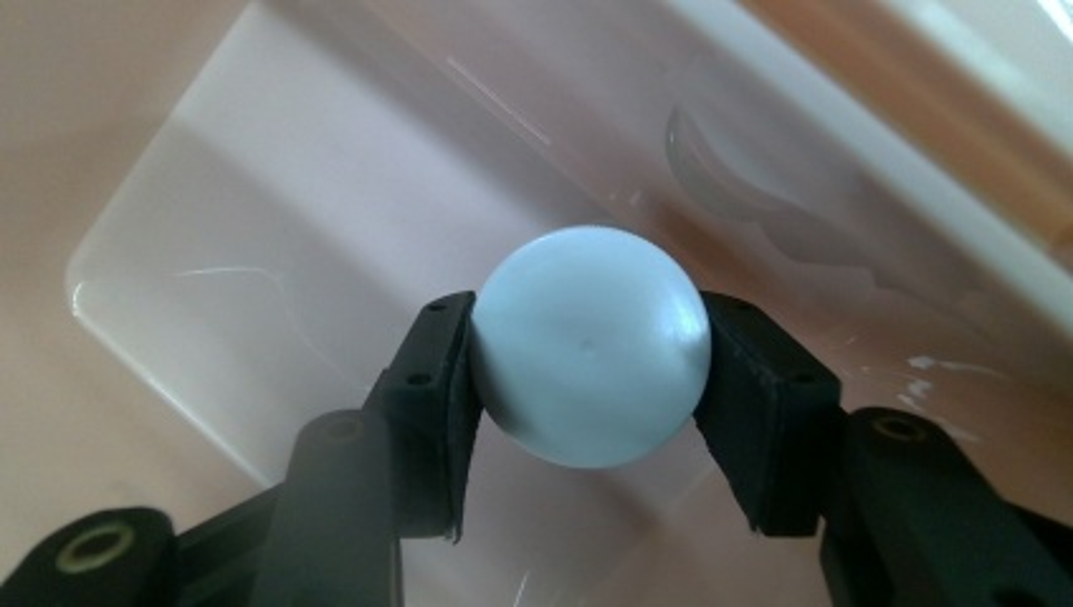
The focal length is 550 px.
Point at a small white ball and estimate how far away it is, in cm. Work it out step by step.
Location: (590, 317)
Endpoints: (471, 347), (709, 347)
Apparent span = 709 - 471 = 238 px
Real span ≈ 3.9 cm
Distance = focal length * real span / apparent span = 550 * 3.9 / 238 = 9.0 cm
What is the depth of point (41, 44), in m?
0.143
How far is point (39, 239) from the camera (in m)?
0.172
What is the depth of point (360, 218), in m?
0.175
